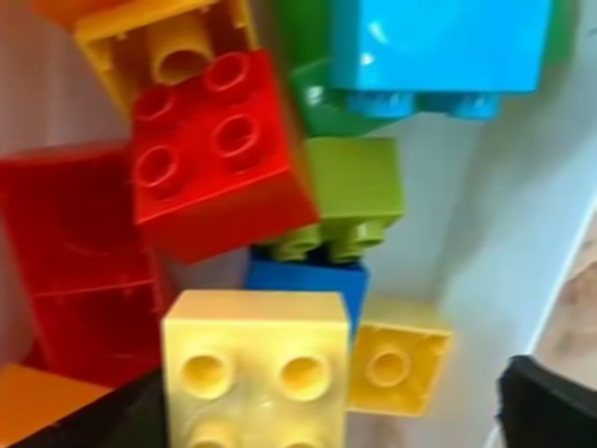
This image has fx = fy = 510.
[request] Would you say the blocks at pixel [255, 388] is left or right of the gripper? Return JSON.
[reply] {"answer": "left"}
